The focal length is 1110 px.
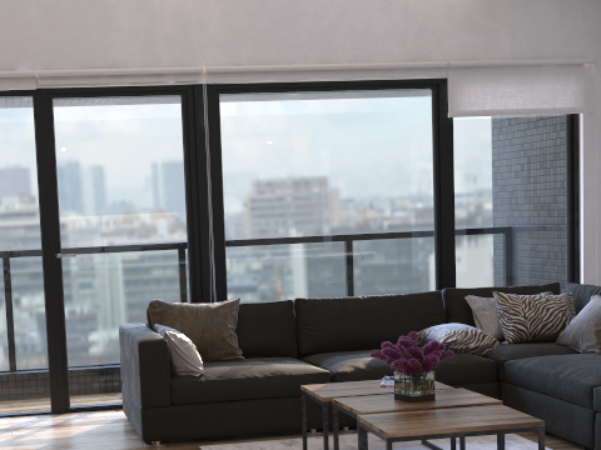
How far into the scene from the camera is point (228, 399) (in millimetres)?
5906

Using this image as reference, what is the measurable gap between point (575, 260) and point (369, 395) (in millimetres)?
3119

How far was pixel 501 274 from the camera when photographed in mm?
7737

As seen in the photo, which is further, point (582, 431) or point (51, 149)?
point (51, 149)

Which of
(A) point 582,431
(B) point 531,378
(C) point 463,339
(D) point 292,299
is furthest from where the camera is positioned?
(D) point 292,299

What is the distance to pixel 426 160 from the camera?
7588 millimetres

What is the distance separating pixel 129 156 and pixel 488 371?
102 inches

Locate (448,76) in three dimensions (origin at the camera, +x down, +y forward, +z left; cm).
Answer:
(-96, 752, -96)

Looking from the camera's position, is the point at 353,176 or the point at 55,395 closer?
the point at 55,395

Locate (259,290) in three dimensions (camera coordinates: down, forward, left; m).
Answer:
(0.43, 7.29, 0.27)

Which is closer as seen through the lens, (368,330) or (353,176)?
(368,330)

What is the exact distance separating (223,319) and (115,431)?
91 cm

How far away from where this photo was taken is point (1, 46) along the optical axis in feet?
22.2

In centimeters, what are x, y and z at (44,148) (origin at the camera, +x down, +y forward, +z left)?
(-48, 689, 159)

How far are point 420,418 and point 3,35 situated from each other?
3.73m

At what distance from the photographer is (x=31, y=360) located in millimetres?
6879

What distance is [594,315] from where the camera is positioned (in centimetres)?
641

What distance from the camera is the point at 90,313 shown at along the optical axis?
7.00 meters

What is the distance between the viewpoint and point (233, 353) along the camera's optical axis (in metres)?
6.43

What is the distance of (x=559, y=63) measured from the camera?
25.2 ft

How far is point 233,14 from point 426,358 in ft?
10.2

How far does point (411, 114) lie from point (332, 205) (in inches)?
31.6

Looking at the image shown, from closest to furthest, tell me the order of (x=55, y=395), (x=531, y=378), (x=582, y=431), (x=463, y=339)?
(x=582, y=431)
(x=531, y=378)
(x=463, y=339)
(x=55, y=395)
